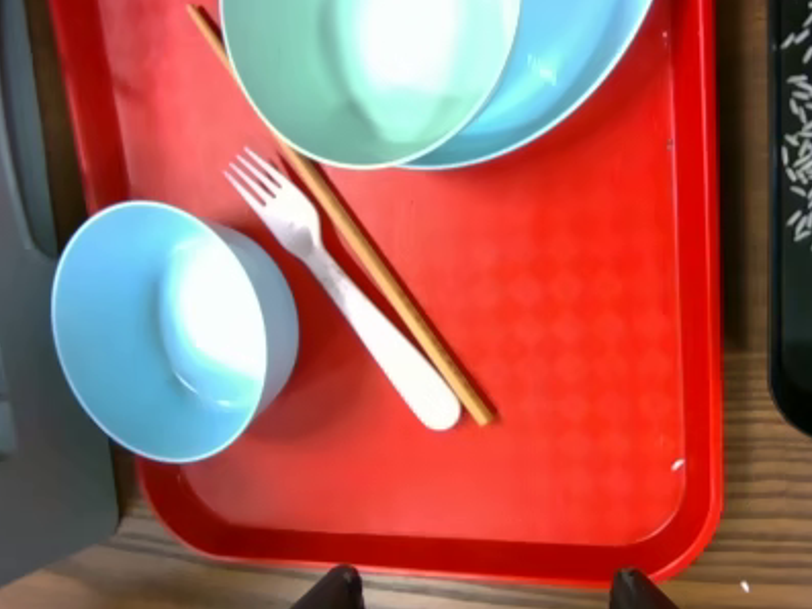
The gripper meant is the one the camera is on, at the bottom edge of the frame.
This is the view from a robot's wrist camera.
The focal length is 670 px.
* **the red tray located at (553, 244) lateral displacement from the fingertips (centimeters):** right: 2.8
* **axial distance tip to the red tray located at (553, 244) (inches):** 8.2
